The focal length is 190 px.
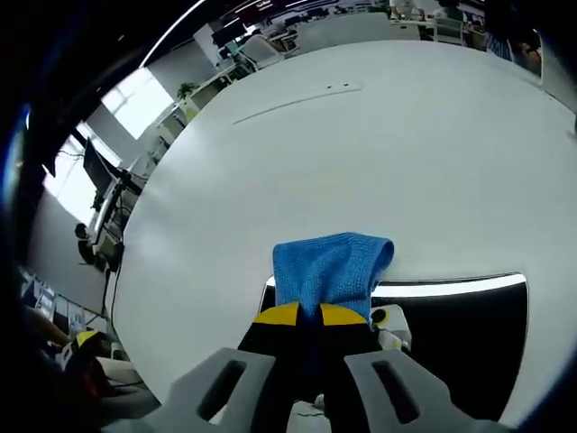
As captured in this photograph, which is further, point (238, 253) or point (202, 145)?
point (202, 145)

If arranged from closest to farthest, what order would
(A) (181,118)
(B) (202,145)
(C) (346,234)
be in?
1. (C) (346,234)
2. (B) (202,145)
3. (A) (181,118)

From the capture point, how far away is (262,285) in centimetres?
16.2

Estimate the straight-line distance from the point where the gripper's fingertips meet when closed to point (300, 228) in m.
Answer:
0.07

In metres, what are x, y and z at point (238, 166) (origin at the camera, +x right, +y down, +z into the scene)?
(-0.093, -0.081, 0.271)

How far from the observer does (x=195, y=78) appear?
337.3 cm

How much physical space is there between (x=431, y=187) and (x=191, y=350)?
302 mm

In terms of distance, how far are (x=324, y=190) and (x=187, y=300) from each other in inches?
8.07

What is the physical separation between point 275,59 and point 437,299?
2246 millimetres

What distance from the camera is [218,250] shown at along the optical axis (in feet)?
0.67

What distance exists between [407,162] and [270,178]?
15.9cm

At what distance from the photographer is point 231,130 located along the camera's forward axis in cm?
36.5

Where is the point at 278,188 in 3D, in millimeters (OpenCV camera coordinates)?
(-25, -35, 213)

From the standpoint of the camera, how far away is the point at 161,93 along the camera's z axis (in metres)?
3.16

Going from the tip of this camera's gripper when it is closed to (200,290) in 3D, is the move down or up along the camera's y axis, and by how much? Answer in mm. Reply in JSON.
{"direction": "down", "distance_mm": 26}

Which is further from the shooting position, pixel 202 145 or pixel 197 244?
pixel 202 145

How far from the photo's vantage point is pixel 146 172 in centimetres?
364.8

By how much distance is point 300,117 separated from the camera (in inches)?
10.93

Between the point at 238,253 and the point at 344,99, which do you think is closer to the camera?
the point at 238,253

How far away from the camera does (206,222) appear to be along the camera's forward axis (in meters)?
0.24

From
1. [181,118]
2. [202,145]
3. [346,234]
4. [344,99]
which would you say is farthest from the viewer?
[181,118]

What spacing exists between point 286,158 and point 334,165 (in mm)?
68

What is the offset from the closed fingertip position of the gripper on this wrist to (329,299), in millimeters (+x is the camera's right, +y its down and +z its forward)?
(6, -9, -25)

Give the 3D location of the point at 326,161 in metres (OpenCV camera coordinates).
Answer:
(0.030, -0.066, 0.207)

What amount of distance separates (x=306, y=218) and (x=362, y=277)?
9.0 centimetres

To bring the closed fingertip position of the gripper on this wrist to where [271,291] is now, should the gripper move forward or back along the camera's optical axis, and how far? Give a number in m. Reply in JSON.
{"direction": "forward", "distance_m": 0.025}

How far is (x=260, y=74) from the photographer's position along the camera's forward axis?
2.039 feet
